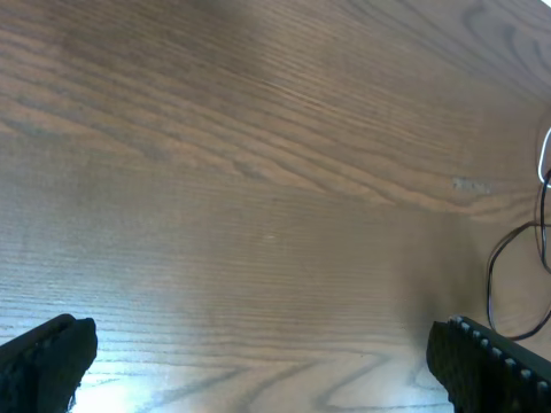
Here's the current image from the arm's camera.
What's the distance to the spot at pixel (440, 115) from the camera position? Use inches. 18.6 inches
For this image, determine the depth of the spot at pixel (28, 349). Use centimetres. 7.4 centimetres
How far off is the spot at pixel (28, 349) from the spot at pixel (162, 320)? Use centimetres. 25.3 centimetres
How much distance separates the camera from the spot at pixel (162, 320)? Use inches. 12.4 inches
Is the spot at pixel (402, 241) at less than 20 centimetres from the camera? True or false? false
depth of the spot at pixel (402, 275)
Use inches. 17.8 inches
